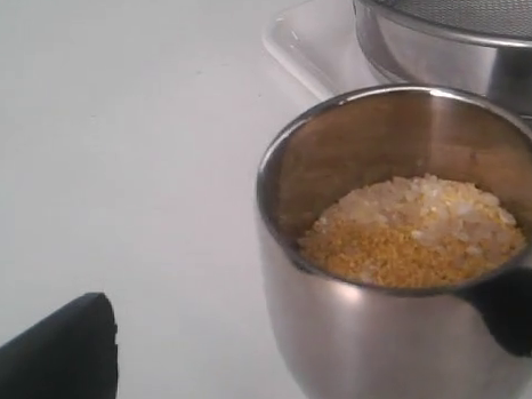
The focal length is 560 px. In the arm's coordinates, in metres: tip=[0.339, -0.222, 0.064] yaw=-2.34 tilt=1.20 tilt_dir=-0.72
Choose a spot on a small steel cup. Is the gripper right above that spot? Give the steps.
Small steel cup: at (412, 367)
Going straight down, the gripper lands at: (331, 331)
Offset right in the image ≈ 0.015 m
Offset up in the image ≈ -0.007 m
Image right, in the arm's axes = (cos(yaw), sin(yaw)) = (cos(-2.34), sin(-2.34)) = (-0.696, -0.718)
Image up, in the arm's axes = (-sin(yaw), cos(yaw)) = (0.718, -0.696)
Move = offset right × image right + offset up × image up = 0.015 × (-0.696, -0.718) + (-0.007) × (0.718, -0.696) = (-0.015, -0.006) m
New position = tip + move = (0.339, -0.222) + (-0.015, -0.006) = (0.324, -0.228) m
Distance to move = √((-0.015)² + (-0.006)²) = 0.016 m
Lined up (within 0.02 m)? 0.016 < 0.02, so yes
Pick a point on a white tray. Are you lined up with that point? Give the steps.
White tray: at (308, 38)
Going straight down, the gripper lands at: (331, 331)
Offset right in the image ≈ -0.017 m
Offset up in the image ≈ 0.226 m
Image right, in the arm's axes = (cos(yaw), sin(yaw)) = (cos(-2.34), sin(-2.34)) = (-0.696, -0.718)
Image up, in the arm's axes = (-sin(yaw), cos(yaw)) = (0.718, -0.696)
Move = offset right × image right + offset up × image up = -0.017 × (-0.696, -0.718) + 0.226 × (0.718, -0.696) = (0.174, -0.145) m
New position = tip + move = (0.339, -0.222) + (0.174, -0.145) = (0.513, -0.367) m
Distance to move = √(0.174² + (-0.145)²) = 0.226 m
Lined up (within 0.02 m)? 0.226 ≥ 0.02, so no
